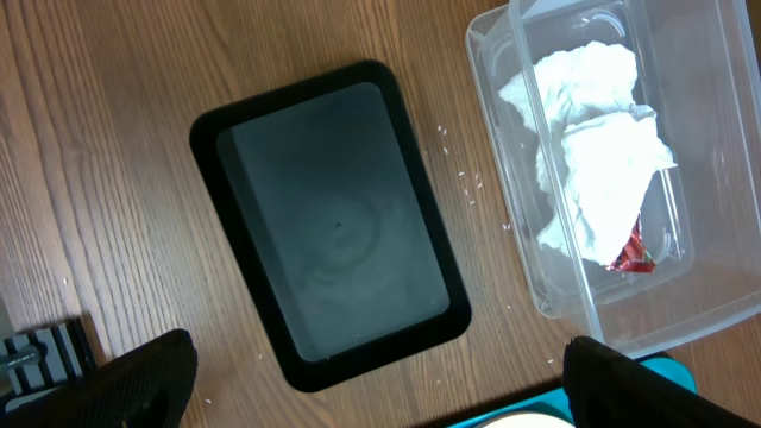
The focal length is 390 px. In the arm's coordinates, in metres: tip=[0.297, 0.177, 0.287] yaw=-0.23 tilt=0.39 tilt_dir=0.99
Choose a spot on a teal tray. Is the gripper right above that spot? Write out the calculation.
Teal tray: at (548, 403)
Where the gripper would land: (338, 221)
Gap right in the picture ≈ 0.232 m
Gap up in the picture ≈ -0.203 m
Picture right, in the arm's axes = (cos(yaw), sin(yaw)) = (cos(-0.23), sin(-0.23)) = (0.974, -0.228)
Picture up, in the arm's axes = (-sin(yaw), cos(yaw)) = (0.228, 0.974)
Move = gap right · picture right + gap up · picture up = 0.232 · (0.974, -0.228) + (-0.203) · (0.228, 0.974) = (0.180, -0.251) m
Target = tip + move = (0.297, 0.177) + (0.180, -0.251) = (0.477, -0.074) m
Length of the move = √(0.180² + (-0.251)²) = 0.309 m
Lined up (within 0.02 m)? 0.309 ≥ 0.02, so no
